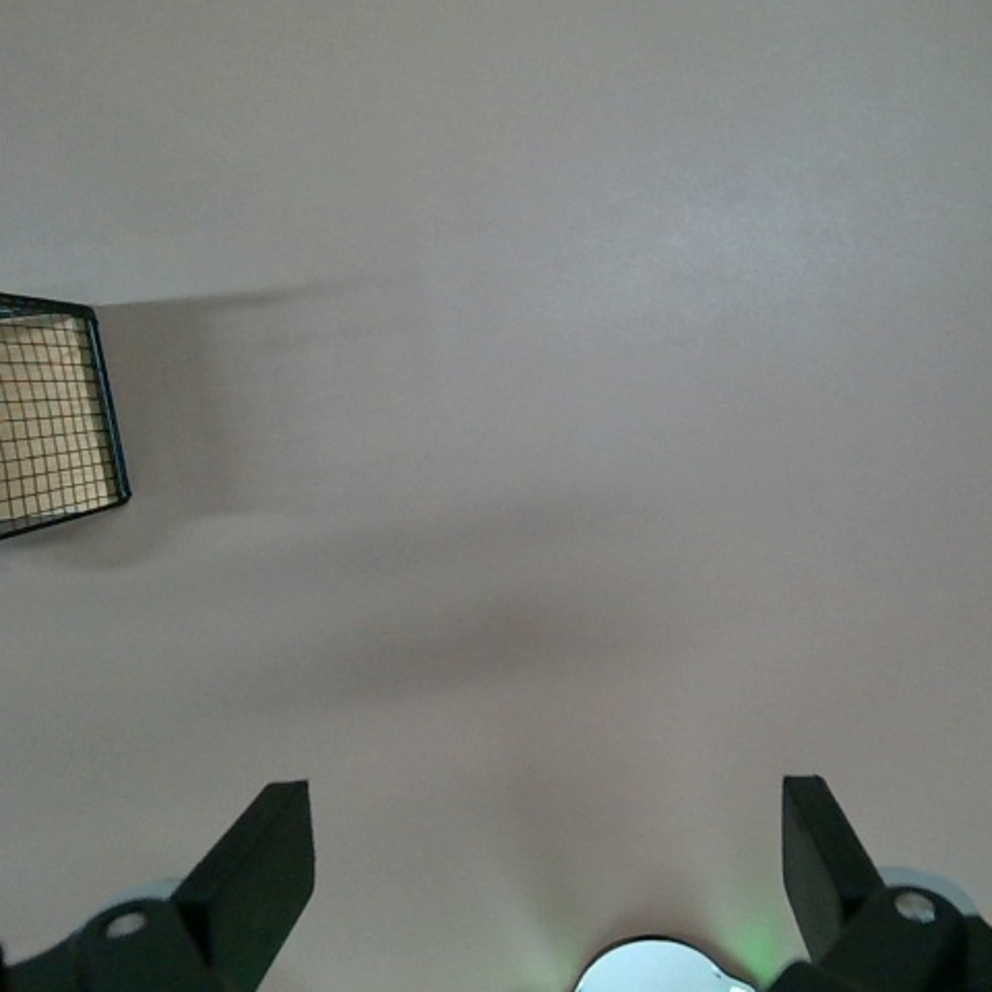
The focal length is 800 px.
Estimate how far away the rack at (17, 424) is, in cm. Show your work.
Physical size: about 17.2 cm
Edge pixels: (32, 300), (32, 530)
Apparent size = 530 - 300 = 230 px
Depth = focal length * physical size / apparent size = 800 * 17.2 / 230 = 59.8 cm
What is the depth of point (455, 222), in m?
0.610
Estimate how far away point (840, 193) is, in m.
0.602
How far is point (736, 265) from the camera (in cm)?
61.2
